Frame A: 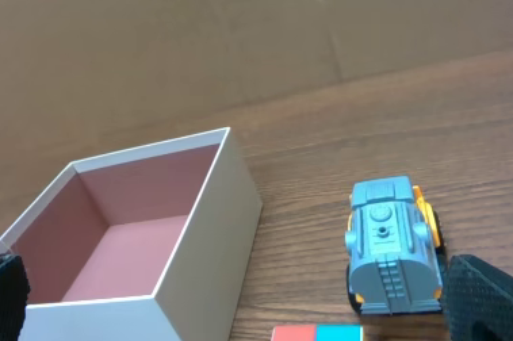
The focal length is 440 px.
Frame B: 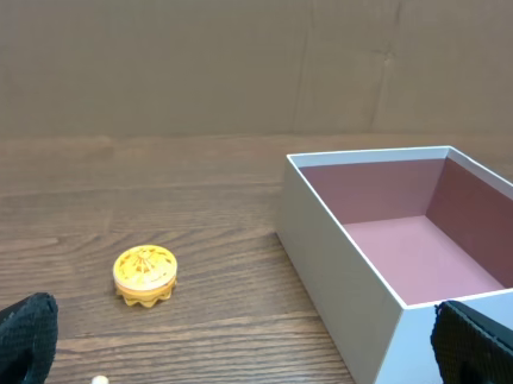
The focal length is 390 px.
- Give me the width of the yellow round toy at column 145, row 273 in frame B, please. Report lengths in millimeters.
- about 50 millimeters
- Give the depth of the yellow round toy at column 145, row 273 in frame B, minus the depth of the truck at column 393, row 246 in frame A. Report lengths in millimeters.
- 68 millimeters
